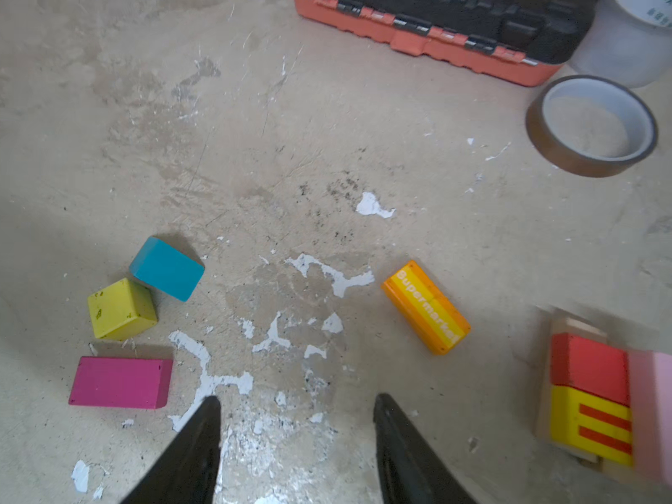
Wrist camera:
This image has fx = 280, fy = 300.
Prompt: In the camera image, which one lacks the other on its left side: the brown tape roll near [591, 168] or the orange block near [426, 308]?
Options: the brown tape roll | the orange block
Response: the orange block

Prompt: Turn the picture a full 360 degrees. Is the brown tape roll near [591, 168] now to the left or right of the orange block near [426, 308]?
Options: right | left
Response: right

